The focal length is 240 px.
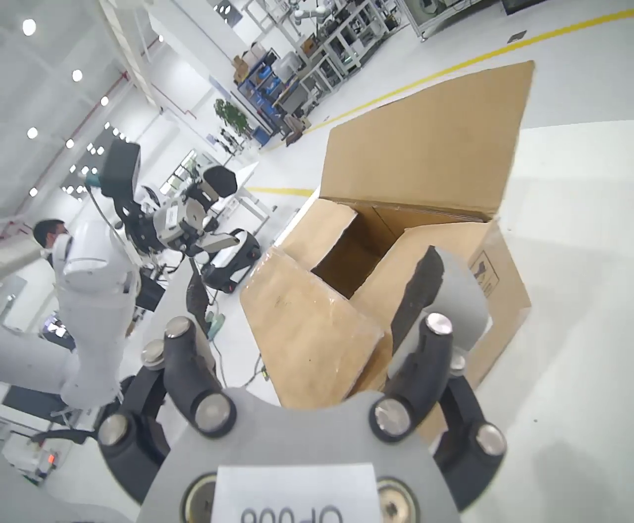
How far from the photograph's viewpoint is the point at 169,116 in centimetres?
672.6

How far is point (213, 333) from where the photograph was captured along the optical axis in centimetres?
216.1

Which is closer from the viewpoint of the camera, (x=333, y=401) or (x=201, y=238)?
(x=333, y=401)

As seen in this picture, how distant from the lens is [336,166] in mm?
394

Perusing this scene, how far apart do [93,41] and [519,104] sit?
8813 mm

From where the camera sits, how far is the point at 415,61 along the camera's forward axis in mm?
2657

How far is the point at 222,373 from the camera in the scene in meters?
1.718

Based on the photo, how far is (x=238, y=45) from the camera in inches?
207.24

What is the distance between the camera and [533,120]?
112.0 centimetres

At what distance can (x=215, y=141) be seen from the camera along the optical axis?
23.364 feet

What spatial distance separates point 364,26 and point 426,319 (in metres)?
6.017

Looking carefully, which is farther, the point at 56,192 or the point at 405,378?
the point at 56,192

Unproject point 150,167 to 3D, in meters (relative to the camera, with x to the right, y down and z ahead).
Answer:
(-4.684, -2.465, 6.801)

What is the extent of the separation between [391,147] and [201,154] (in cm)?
815.5

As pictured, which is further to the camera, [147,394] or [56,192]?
[56,192]

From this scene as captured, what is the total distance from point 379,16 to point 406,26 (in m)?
0.677

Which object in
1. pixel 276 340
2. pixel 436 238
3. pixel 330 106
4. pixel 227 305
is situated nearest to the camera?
pixel 436 238

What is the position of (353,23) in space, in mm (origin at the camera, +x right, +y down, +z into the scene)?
(821, -4284, 4183)

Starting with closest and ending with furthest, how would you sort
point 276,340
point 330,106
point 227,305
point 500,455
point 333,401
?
point 500,455 → point 333,401 → point 276,340 → point 227,305 → point 330,106

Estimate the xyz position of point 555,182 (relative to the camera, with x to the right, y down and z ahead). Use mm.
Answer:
(345, -97, 305)

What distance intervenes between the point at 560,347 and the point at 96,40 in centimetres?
898.8

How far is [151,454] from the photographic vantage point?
6.1 centimetres

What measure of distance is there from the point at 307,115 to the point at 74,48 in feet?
18.487
